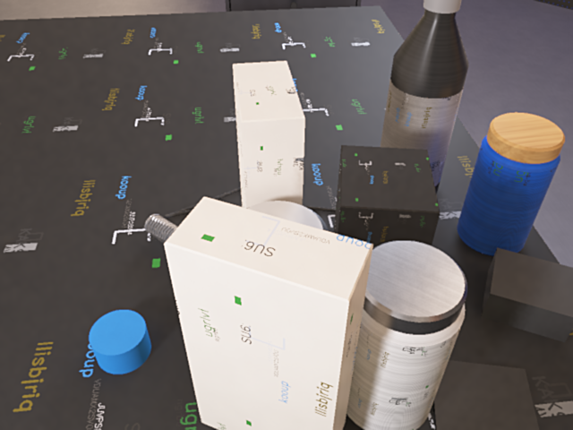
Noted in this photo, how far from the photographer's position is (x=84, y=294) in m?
0.45

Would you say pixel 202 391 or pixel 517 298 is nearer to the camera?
pixel 202 391

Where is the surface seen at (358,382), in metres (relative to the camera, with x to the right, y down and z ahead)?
(0.045, 0.104, 0.324)

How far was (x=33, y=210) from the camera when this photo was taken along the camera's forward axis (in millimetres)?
527

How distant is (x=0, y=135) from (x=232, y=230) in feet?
1.66

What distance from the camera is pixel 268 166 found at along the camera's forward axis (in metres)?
0.34

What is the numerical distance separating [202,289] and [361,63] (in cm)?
61.0

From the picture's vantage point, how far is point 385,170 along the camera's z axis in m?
0.37

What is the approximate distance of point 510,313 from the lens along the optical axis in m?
0.41

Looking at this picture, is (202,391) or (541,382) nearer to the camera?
(202,391)

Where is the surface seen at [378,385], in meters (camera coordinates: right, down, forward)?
(0.055, 0.102, 0.312)

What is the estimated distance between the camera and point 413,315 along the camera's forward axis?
0.887ft

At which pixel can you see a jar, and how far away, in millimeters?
[405,334], 280 millimeters

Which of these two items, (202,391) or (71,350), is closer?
(202,391)

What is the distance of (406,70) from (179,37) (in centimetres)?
51.4

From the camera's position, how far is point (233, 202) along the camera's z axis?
0.54m

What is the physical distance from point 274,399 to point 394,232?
0.13m

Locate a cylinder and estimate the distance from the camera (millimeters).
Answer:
(120,341), 380 millimeters

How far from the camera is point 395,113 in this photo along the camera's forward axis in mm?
487

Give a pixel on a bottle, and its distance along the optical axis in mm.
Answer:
(427,85), 452 mm

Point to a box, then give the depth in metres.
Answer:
(268, 317), 0.250 metres
